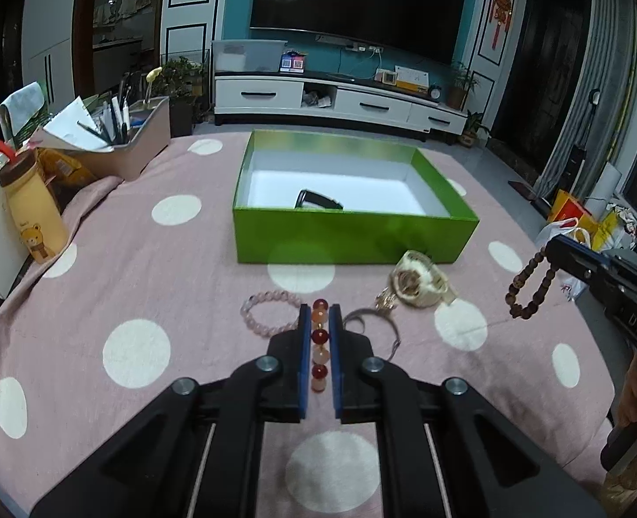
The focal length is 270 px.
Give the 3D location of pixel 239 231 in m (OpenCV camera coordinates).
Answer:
(-0.076, -0.026, 0.249)

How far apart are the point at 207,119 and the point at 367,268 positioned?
1.910 meters

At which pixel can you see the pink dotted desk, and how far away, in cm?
[141,271], 24.9 cm

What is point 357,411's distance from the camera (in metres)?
0.069

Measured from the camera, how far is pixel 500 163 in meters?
2.157

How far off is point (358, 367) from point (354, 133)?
6.546ft

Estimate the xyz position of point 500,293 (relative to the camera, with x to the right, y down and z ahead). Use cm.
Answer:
(24.6, 5.0, 30.4)

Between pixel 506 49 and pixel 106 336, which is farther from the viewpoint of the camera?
pixel 506 49

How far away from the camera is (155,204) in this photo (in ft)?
1.079

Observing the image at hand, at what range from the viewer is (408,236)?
281 mm

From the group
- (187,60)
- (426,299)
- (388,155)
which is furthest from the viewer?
(187,60)

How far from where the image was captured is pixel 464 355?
9.32 inches

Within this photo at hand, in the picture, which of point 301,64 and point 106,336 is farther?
point 301,64

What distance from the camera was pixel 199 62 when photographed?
144.9 centimetres

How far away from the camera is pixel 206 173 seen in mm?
399

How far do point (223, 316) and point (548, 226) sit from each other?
1207mm

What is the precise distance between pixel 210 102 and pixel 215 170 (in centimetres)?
165.5

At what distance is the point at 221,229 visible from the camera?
31.4 centimetres

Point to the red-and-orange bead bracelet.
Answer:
(320, 346)
